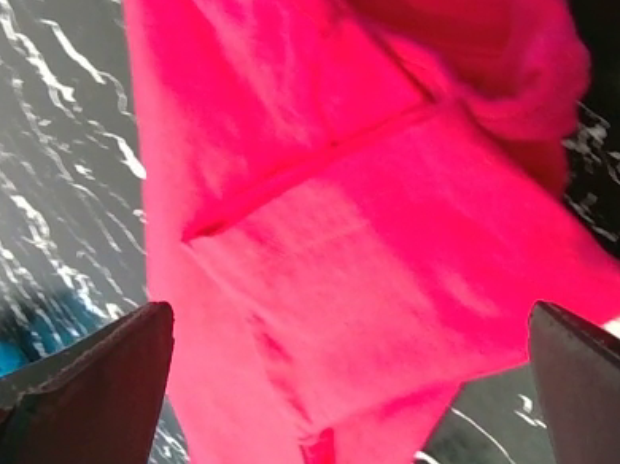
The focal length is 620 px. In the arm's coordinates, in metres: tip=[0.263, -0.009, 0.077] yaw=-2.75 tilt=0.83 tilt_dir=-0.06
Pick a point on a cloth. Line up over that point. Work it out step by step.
Cloth: at (355, 121)
Spot straight below the gripper: (458, 246)
Offset right in the picture: about -0.034 m
Offset up in the picture: about 0.029 m
Picture right, in the arm's axes = (cos(yaw), sin(yaw)) = (cos(-2.75), sin(-2.75)) = (-0.924, -0.382)
Picture up, in the arm's axes = (-sin(yaw), cos(yaw)) = (0.382, -0.924)
Move = offset right * picture right + offset up * picture up = -0.034 * (-0.924, -0.382) + 0.029 * (0.382, -0.924) = (0.042, -0.014) m
New position = tip + move = (0.263, -0.009) + (0.042, -0.014) = (0.305, -0.023) m
Distance to move = sqrt(0.042^2 + (-0.014)^2) = 0.044 m
Lined up already (within 0.02 m)? 0.044 >= 0.02, so no
